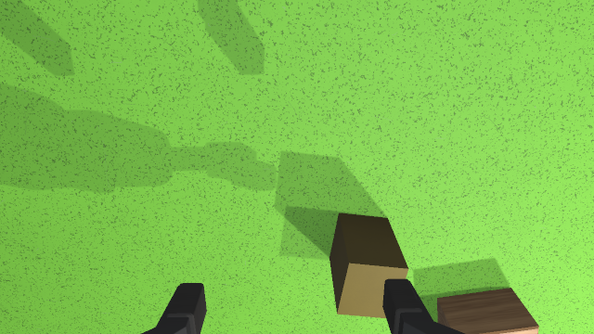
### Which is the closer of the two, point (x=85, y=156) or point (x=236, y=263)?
point (x=85, y=156)

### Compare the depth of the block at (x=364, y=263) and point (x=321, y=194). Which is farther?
point (x=321, y=194)

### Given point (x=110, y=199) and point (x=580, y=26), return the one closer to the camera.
point (x=580, y=26)

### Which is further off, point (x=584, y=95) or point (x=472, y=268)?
point (x=472, y=268)

